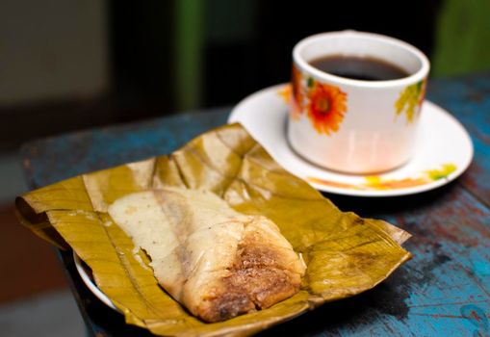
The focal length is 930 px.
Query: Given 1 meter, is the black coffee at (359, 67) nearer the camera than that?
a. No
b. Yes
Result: b.
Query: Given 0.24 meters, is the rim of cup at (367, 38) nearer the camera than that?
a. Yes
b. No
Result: b.
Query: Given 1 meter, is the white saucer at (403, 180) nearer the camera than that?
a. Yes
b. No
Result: a.
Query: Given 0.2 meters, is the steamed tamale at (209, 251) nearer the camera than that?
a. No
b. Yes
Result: a.
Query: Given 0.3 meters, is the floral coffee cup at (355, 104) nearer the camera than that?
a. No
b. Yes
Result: a.
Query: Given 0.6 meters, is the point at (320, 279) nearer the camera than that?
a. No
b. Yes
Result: b.
